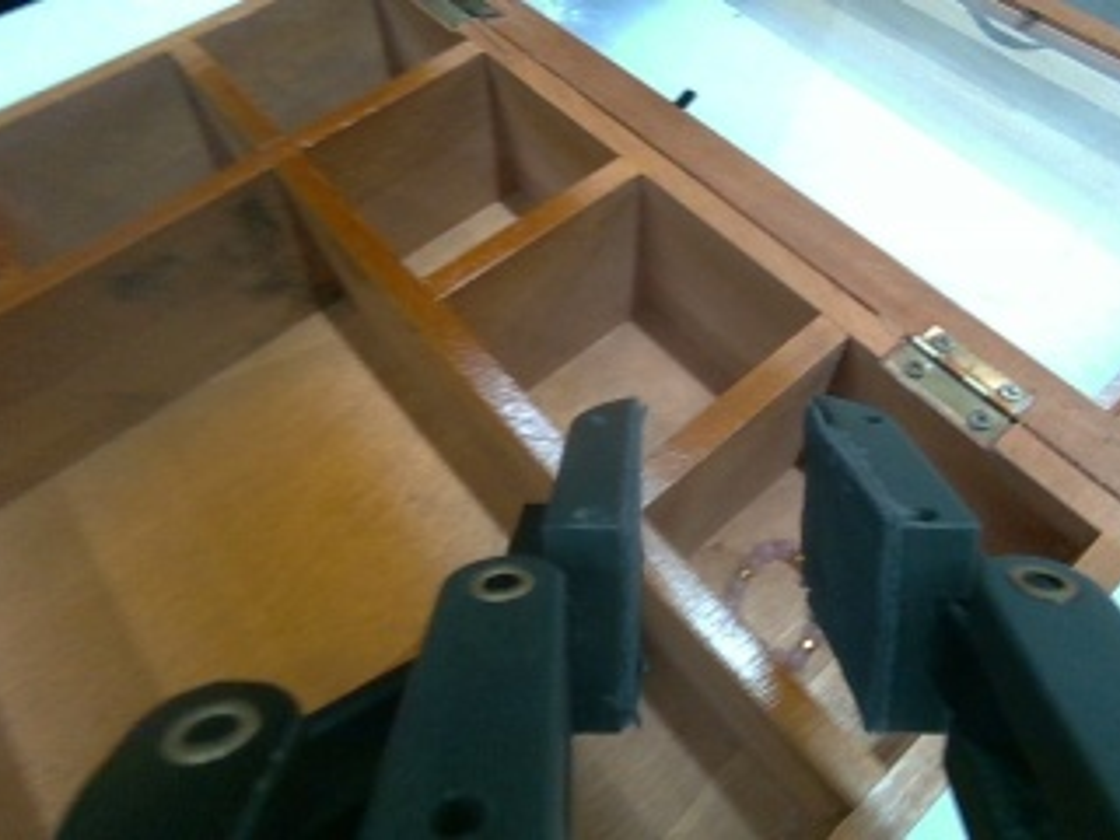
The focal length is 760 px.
Operator: Along whichever side is longest, how long is the brass hinge seen at (939,369) in inches? Round it.
Robot: 1 inch
Operator: what is distance of the brass hinge seen at (939,369) to the camera
A) 9 inches
B) 6 inches
Robot: B)
Operator: How far would I have to move to get from the brass hinge seen at (939,369) to the wooden box seen at (355,236) in a straight line?
A) 3 inches
B) 5 inches
Robot: B)
Operator: what is distance of the wooden box seen at (355,236) to the camera
A) 7 inches
B) 2 inches
C) 3 inches
Robot: A)
